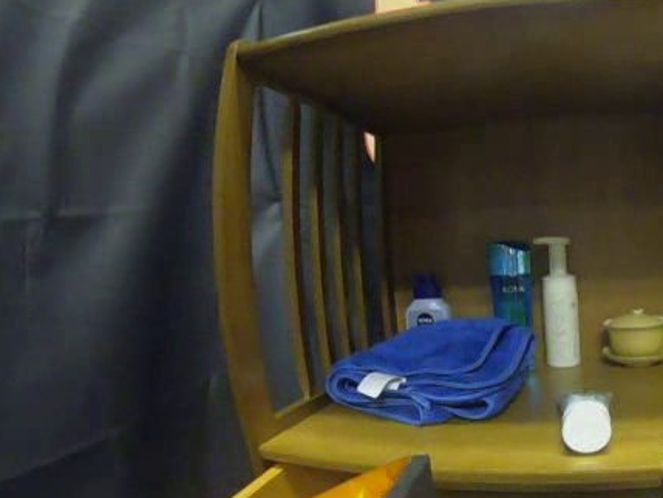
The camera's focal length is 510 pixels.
What distance separates the wooden cabinet at [566, 51] from the camera, in inches?
Answer: About 15.2 inches
What's the camera's distance to the white tube at [584, 424], in inches?
Answer: About 12.0 inches
the depth at the small lidded cup at [637, 336], in inches?
Answer: About 19.4 inches
is the spot at pixel [447, 337] closer than 30 inches to the camera
Return a boolean.
Answer: True
Depth reading at the spot at pixel [227, 303], in inches?
Answer: About 16.3 inches
I'm wondering how far the spot at pixel [244, 166] is from the folded blue towel at [435, 368]. Use inches.
Answer: About 10.5 inches
I'd like to know the distance between the small lidded cup at [637, 336] and the white tube at [584, 424]. Use inches.
Answer: About 10.1 inches
Which is farther from the spot the photo was taken from, the folded blue towel at [435, 368] or the spot at pixel [391, 112]?
Answer: The spot at pixel [391, 112]
